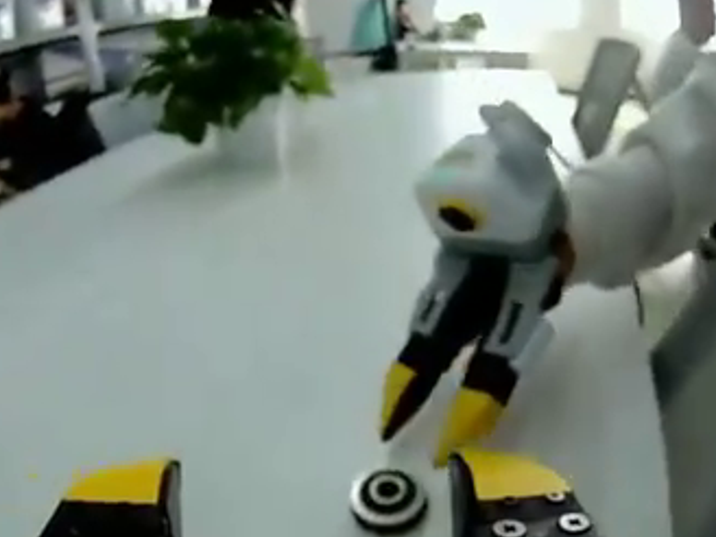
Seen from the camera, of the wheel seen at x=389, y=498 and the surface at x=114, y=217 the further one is the surface at x=114, y=217.
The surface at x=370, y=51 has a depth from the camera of 194 centimetres.
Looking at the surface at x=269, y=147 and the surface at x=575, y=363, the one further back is the surface at x=269, y=147.
